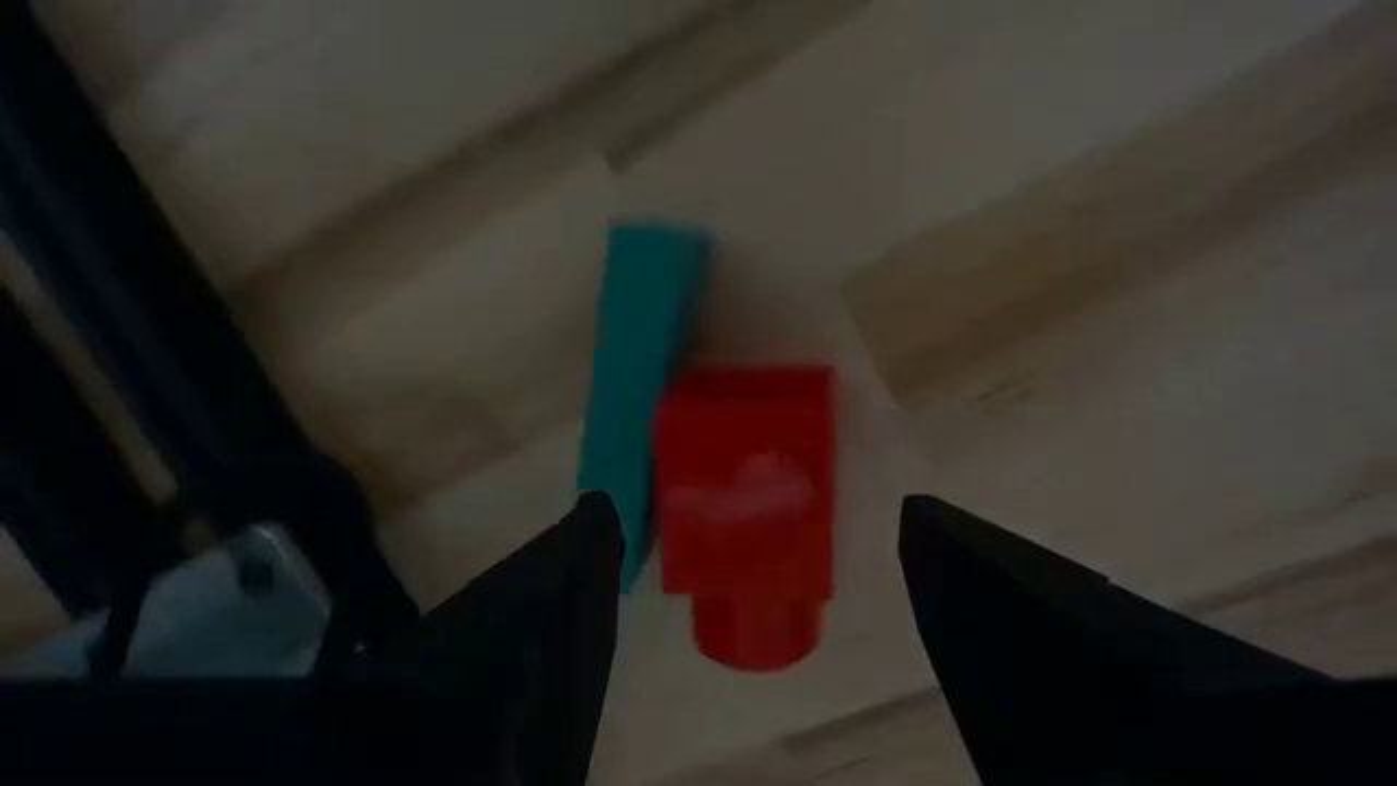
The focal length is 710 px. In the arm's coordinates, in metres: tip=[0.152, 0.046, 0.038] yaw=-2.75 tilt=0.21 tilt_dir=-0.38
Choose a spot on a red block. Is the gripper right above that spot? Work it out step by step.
Red block: at (745, 507)
Where the gripper would land: (775, 488)
Offset right in the picture: about -0.006 m
Offset up in the picture: about -0.004 m
Picture right, in the arm's axes = (cos(yaw), sin(yaw)) = (cos(-2.75), sin(-2.75)) = (-0.924, -0.382)
Picture up, in the arm's axes = (-sin(yaw), cos(yaw)) = (0.382, -0.924)
Move = offset right * picture right + offset up * picture up = -0.006 * (-0.924, -0.382) + (-0.004) * (0.382, -0.924) = (0.004, 0.006) m
New position = tip + move = (0.152, 0.046) + (0.004, 0.006) = (0.156, 0.052) m
Distance to move = sqrt(0.004^2 + 0.006^2) = 0.007 m
Lined up (within 0.02 m)? 0.007 < 0.02, so yes
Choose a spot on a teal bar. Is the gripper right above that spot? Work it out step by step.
Teal bar: at (640, 394)
Where the gripper would land: (775, 488)
Offset right in the picture: about -0.026 m
Offset up in the picture: about 0.015 m
Picture right, in the arm's axes = (cos(yaw), sin(yaw)) = (cos(-2.75), sin(-2.75)) = (-0.924, -0.382)
Picture up, in the arm's axes = (-sin(yaw), cos(yaw)) = (0.382, -0.924)
Move = offset right * picture right + offset up * picture up = -0.026 * (-0.924, -0.382) + 0.015 * (0.382, -0.924) = (0.030, -0.004) m
New position = tip + move = (0.152, 0.046) + (0.030, -0.004) = (0.182, 0.042) m
Distance to move = sqrt(0.030^2 + (-0.004)^2) = 0.030 m
Lined up (within 0.02 m)? 0.030 >= 0.02, so no
